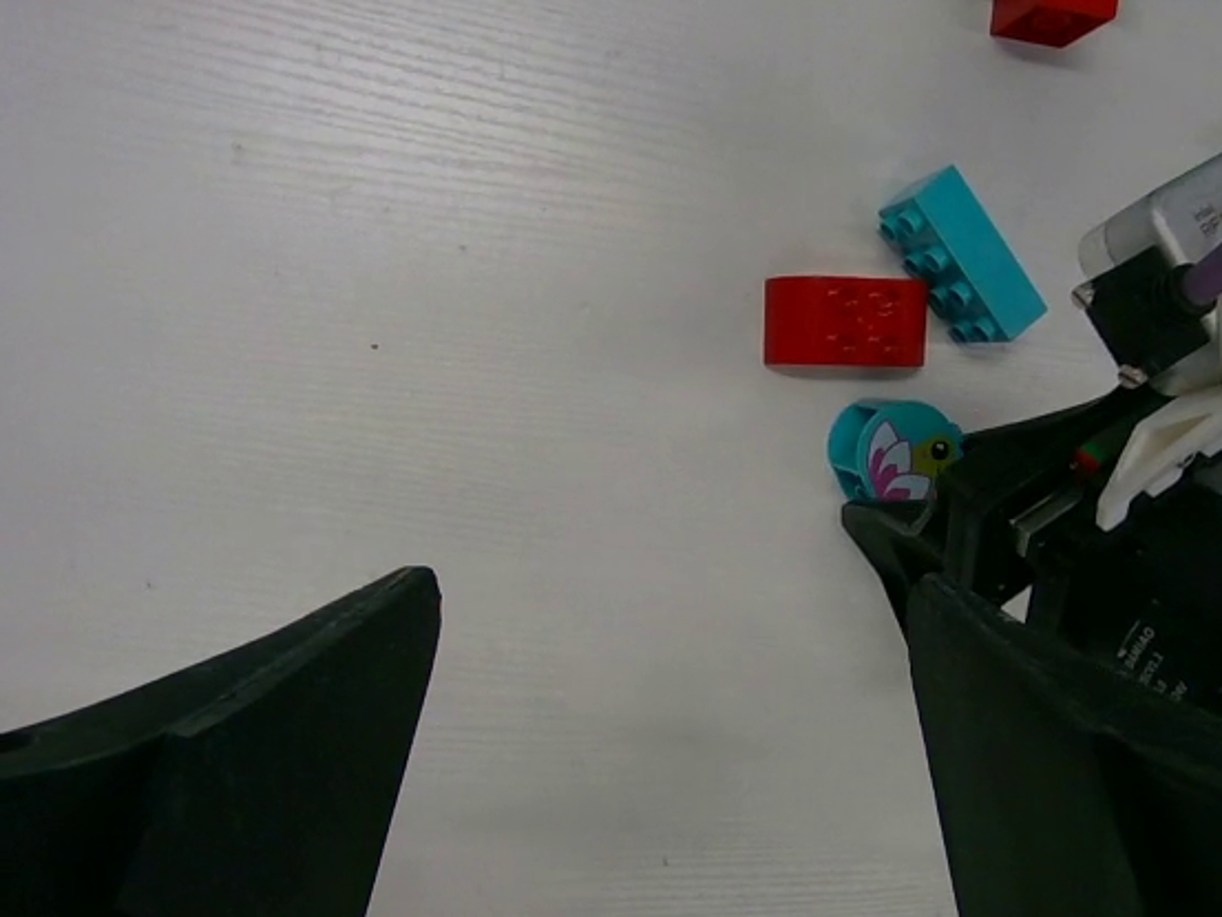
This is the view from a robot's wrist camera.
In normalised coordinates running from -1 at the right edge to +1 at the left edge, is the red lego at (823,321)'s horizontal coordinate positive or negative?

negative

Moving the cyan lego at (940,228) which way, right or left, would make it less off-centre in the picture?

left

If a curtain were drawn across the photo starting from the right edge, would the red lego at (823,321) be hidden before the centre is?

yes

